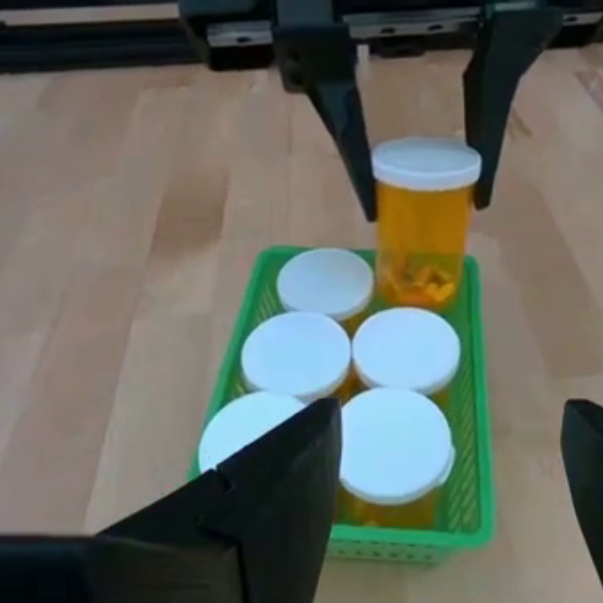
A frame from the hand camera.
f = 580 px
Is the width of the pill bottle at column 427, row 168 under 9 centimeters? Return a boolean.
True

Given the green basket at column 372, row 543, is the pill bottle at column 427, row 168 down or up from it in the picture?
Up.

